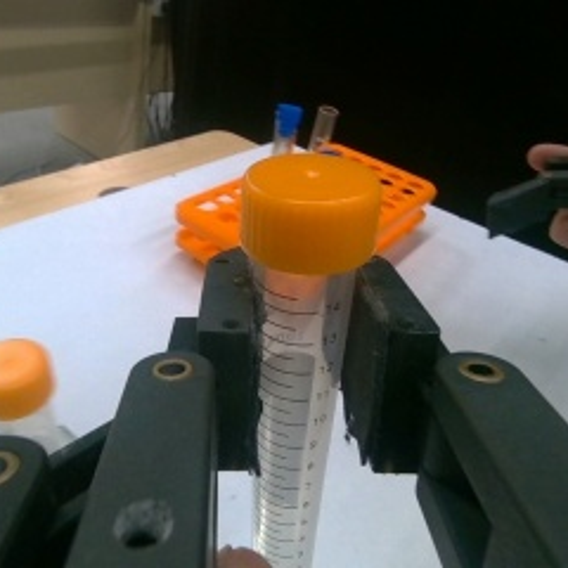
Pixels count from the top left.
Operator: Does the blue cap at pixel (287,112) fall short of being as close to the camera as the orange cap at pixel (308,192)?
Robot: Yes.
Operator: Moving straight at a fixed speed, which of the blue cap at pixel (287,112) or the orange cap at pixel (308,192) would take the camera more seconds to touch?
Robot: The blue cap.
